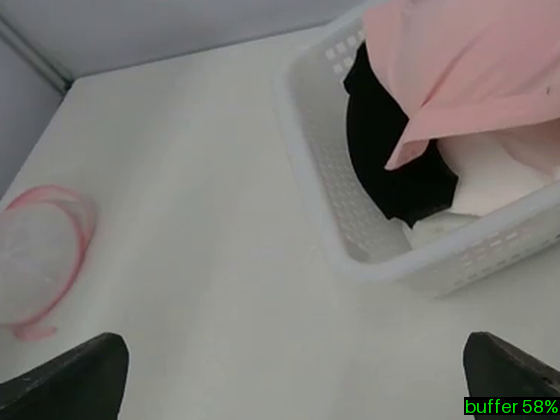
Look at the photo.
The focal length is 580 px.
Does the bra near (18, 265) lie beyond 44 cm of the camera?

yes

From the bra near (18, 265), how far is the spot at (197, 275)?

23.7 cm

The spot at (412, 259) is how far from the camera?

31.8 cm

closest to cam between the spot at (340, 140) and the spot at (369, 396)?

the spot at (369, 396)

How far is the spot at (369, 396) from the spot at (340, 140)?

20.6 cm

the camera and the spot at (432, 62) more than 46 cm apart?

no

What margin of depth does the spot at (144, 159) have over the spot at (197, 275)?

17.1 cm

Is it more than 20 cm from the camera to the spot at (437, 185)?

yes

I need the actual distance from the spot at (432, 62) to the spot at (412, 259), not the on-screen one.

11.6 cm

